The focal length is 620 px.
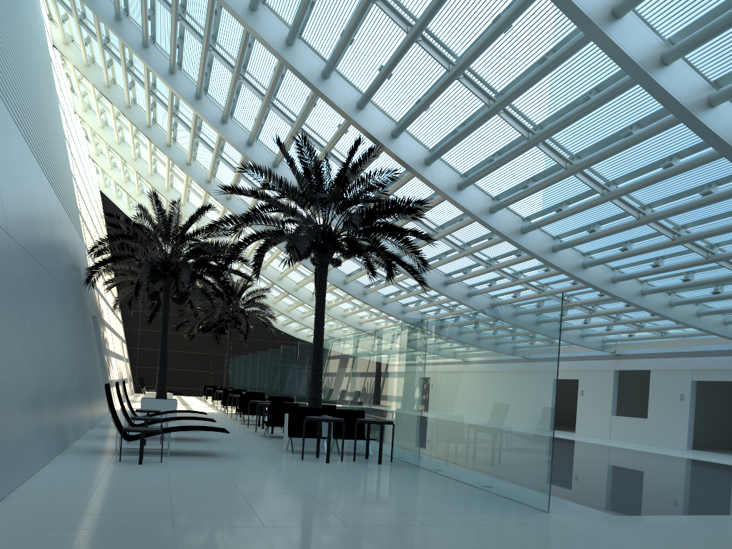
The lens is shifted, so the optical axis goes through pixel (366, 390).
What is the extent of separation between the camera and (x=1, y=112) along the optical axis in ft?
32.6

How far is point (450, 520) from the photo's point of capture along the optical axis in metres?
6.70

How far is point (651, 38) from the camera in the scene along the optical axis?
8.51 meters

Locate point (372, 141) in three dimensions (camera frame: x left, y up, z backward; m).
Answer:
(-0.15, 5.57, -13.93)

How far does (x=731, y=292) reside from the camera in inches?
578

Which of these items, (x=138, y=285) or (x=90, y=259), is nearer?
(x=138, y=285)

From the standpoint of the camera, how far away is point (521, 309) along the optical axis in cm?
829

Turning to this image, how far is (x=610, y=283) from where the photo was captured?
15.8m

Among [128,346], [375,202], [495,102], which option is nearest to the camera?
[495,102]

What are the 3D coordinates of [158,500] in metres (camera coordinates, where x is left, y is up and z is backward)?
(2.26, -1.19, -6.77)

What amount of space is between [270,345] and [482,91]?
34043 mm

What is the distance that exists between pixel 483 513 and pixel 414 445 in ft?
13.2

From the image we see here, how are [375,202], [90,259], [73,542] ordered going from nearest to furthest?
[73,542] < [375,202] < [90,259]

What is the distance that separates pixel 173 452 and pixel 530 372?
638cm

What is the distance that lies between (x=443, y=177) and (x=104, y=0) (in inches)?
450

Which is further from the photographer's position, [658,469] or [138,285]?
[138,285]

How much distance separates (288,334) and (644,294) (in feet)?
102

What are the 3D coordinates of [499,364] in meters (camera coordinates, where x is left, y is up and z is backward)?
(-1.87, 0.37, -8.75)

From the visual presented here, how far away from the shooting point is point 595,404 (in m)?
24.6

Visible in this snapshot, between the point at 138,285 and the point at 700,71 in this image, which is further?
the point at 138,285

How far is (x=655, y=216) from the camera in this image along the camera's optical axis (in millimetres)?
12107

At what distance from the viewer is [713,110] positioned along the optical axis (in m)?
8.89

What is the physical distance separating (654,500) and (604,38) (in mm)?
6518
